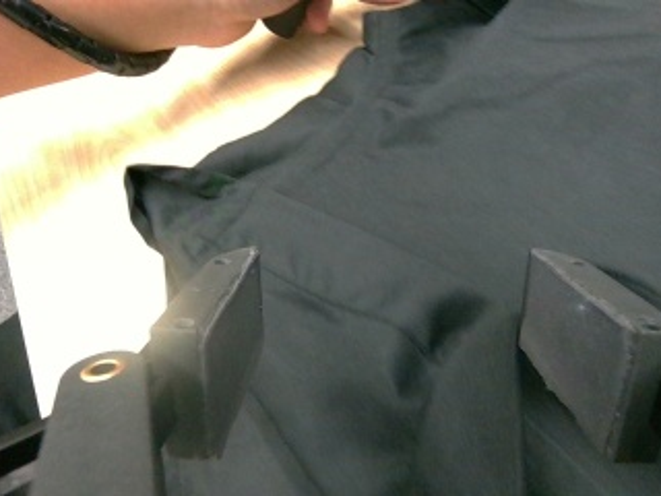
Q1. What is the distance between the camera and the spot at pixel <635, 286> in cm? Round it. Digits only.
A1. 14

Q2. what is distance of the spot at pixel <345, 321> to the camera
I need it in cm. Round it. Digits only.
A2. 17

Q3. When you look at this picture and think about how far things are from the camera, which would you say is nearer, the spot at pixel <87, 273> or the spot at pixel <558, 249>?
A3. spot at pixel <558, 249>

Q4. Looking at this photo, what's the depth of the spot at pixel <432, 220> in cm? Round it. Digits only.
A4. 18

Q5. In terms of distance to the camera, which is greater: the spot at pixel <141, 232> or the spot at pixel <393, 302>?
A5. spot at pixel <141, 232>

